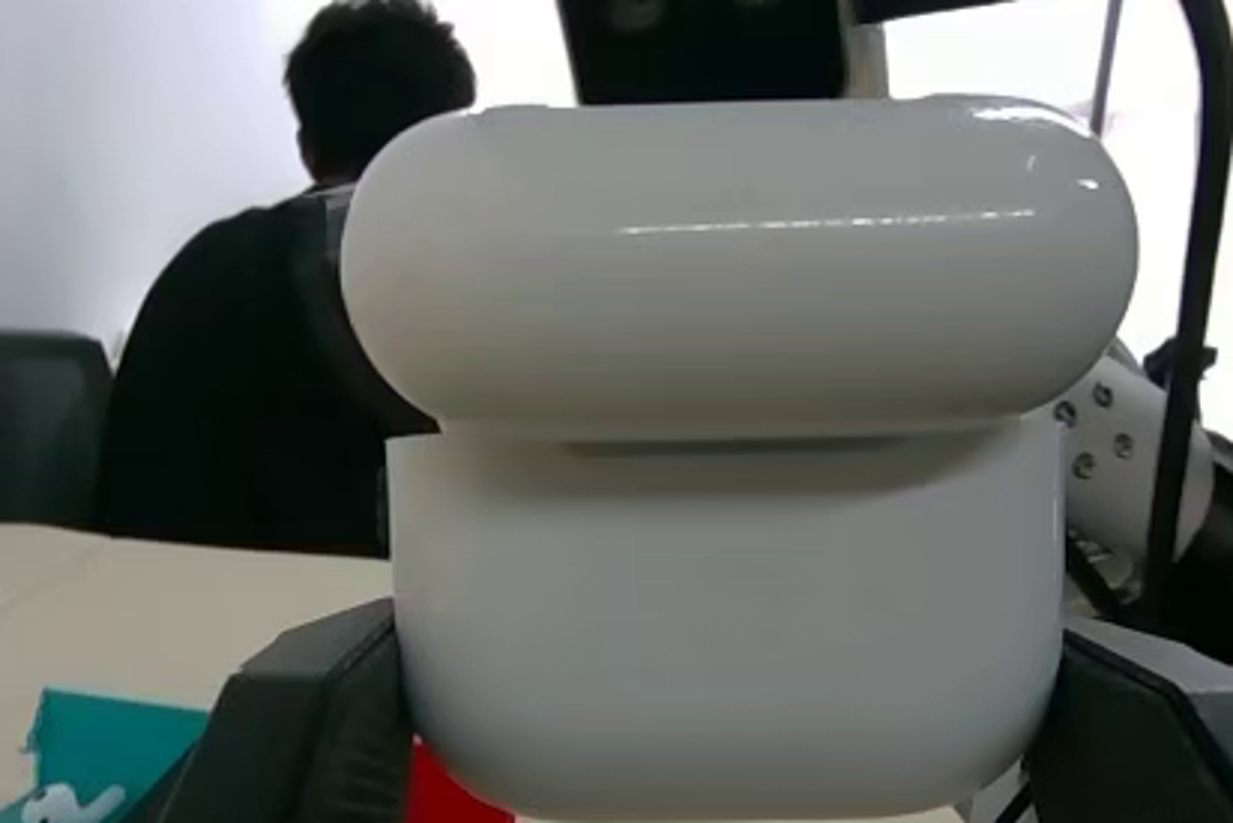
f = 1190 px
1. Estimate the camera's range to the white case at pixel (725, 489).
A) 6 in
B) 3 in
B
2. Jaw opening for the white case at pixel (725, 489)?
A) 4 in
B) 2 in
B
